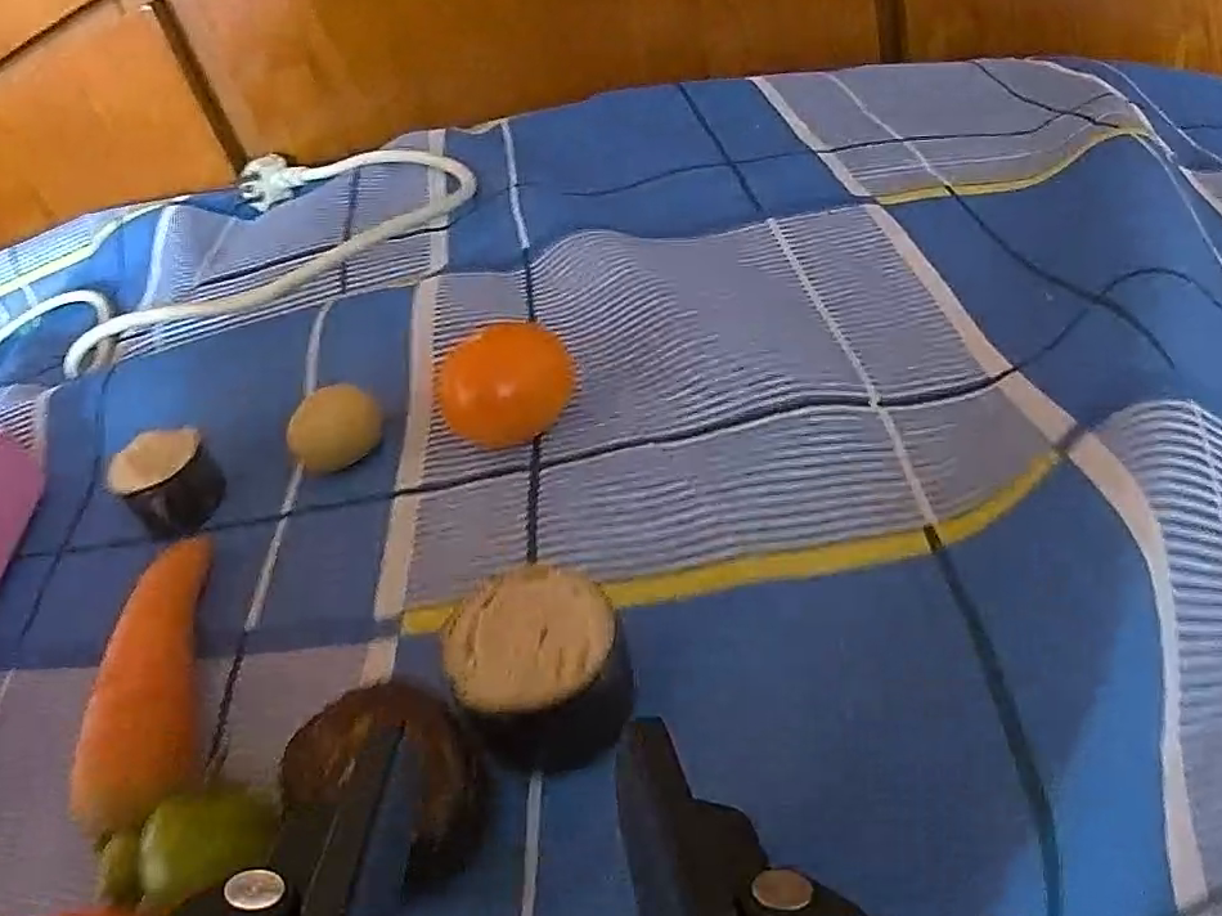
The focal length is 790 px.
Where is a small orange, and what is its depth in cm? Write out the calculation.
Location: (507, 381)
Edge pixels: (447, 423), (564, 345)
Apparent size = sqrt((564 - 447)**2 + (423 - 345)**2) = 141 px
Physical size ~ 3.8 cm
Distance = focal length * physical size / apparent size = 790 * 3.8 / 141 = 21.3 cm
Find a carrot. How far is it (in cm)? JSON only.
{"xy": [135, 753], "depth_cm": 15.4}
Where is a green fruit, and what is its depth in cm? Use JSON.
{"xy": [200, 840], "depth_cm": 12.9}
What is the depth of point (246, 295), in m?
0.274
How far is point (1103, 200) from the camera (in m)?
0.211
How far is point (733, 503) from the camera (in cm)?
18.6
